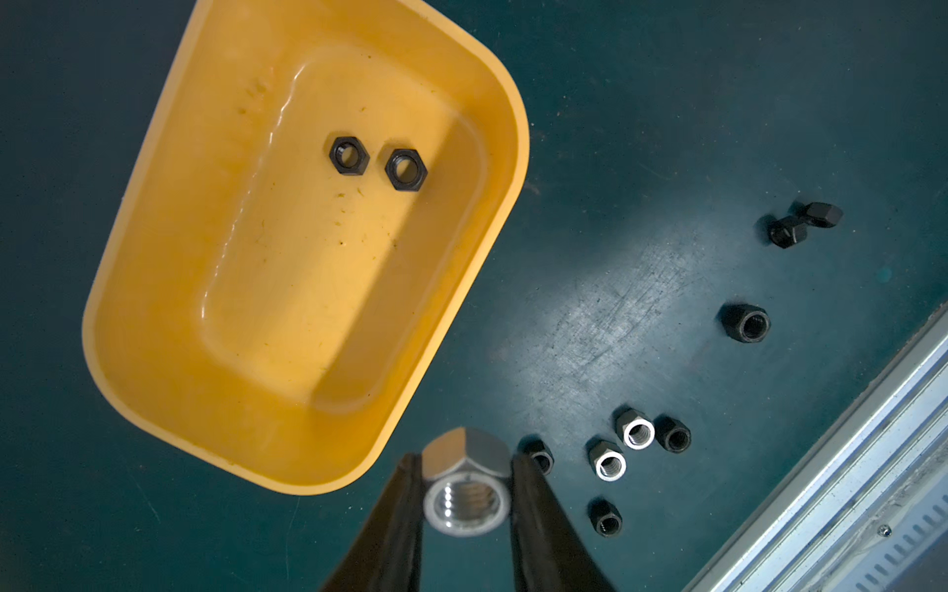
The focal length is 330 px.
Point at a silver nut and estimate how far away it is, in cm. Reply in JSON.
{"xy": [465, 459], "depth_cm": 8.1}
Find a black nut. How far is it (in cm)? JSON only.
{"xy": [406, 179], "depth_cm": 21.8}
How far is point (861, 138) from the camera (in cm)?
22.7
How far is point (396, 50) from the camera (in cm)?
19.0
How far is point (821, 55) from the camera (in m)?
0.22
